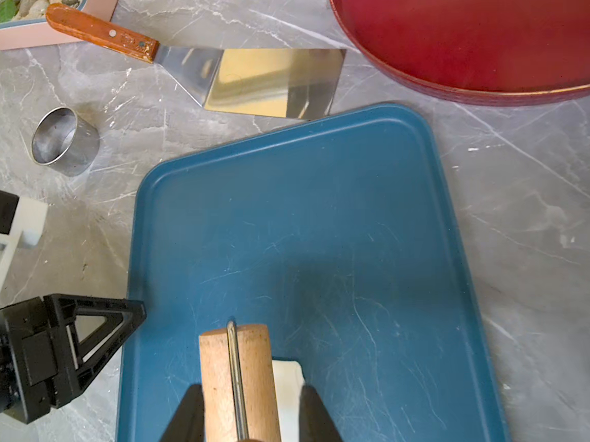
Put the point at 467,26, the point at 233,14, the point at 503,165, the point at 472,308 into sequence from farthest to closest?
the point at 233,14 > the point at 467,26 > the point at 503,165 > the point at 472,308

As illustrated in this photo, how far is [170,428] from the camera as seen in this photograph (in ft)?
0.23

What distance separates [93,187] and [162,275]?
143mm

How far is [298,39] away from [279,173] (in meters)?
0.14

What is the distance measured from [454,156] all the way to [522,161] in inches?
1.61

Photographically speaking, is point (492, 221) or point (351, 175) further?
point (351, 175)

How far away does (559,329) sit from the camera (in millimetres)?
235

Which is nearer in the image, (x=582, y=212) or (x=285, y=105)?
(x=582, y=212)

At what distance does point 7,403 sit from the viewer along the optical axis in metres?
0.20

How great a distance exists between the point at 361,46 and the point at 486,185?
0.14m

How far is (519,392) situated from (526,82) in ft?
0.65

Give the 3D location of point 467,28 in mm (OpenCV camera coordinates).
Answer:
(137, -147, 299)

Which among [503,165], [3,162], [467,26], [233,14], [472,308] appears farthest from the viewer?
[3,162]

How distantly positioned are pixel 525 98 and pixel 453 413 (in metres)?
0.19

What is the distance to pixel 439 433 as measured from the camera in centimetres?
22.9

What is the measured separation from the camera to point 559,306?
0.780 ft

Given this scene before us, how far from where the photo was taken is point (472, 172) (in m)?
0.27

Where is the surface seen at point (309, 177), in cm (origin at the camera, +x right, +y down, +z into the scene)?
(1.0, -3.5, 29.6)

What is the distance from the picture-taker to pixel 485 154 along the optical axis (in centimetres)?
27.1

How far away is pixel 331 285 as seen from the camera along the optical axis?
266 millimetres

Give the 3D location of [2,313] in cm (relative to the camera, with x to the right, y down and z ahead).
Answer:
(-18.6, 5.5, 19.7)

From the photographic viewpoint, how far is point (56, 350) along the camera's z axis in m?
0.21
